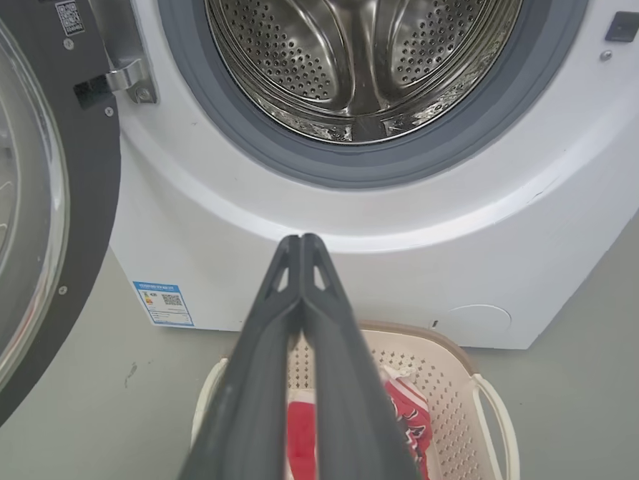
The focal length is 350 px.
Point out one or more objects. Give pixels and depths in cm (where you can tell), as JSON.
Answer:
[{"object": "red clothes", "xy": [406, 412]}, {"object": "basket", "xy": [454, 377], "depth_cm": 43.6}, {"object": "steel drum", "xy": [310, 54], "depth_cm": 64.3}, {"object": "white washing machine", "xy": [354, 211], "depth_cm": 41.0}, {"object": "black-framed glass door", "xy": [88, 191]}]

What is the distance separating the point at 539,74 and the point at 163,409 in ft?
1.974

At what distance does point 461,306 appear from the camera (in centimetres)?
49.0

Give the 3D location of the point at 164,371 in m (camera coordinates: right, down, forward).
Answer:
(-0.240, 0.203, 0.544)

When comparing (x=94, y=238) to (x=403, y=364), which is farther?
(x=403, y=364)

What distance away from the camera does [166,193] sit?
1.252ft

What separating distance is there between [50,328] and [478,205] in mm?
424

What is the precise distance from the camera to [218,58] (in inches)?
13.46

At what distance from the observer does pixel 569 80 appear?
0.975ft

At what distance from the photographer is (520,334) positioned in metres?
0.532

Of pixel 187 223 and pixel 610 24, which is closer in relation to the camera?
pixel 610 24

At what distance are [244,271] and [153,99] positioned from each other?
0.759 feet

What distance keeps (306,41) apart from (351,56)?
88 millimetres

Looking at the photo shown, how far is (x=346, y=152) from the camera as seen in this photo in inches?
15.88

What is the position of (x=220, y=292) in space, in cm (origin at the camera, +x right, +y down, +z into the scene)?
(-14.1, 7.4, 49.8)

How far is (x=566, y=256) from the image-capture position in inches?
16.25

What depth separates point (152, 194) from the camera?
0.384 m

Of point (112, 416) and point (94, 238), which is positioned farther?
point (112, 416)
